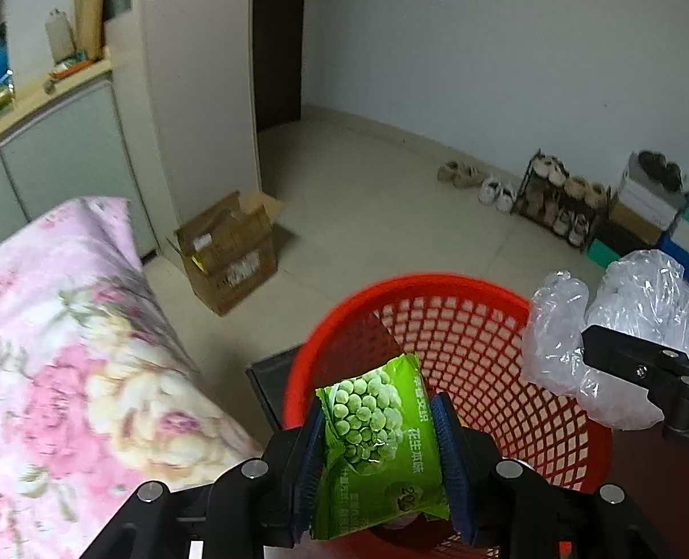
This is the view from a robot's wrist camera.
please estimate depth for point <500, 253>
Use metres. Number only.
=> 1.30
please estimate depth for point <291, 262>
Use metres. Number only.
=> 1.22
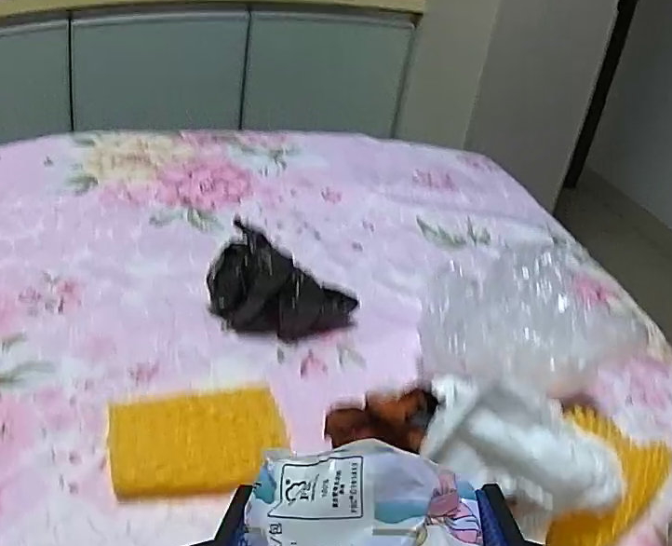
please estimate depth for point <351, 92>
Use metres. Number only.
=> 1.28
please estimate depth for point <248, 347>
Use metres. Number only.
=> 0.31
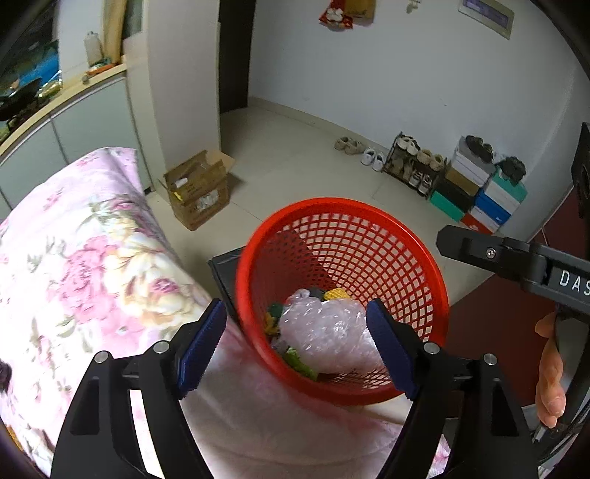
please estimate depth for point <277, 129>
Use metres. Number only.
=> 1.70
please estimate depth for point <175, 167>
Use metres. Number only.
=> 0.88
